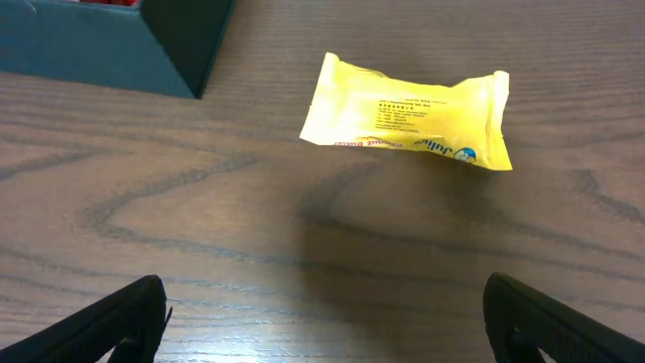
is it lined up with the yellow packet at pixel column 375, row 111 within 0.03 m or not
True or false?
False
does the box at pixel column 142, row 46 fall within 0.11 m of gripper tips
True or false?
False
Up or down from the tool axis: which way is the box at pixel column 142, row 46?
up
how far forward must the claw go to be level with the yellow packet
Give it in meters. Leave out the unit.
0.130
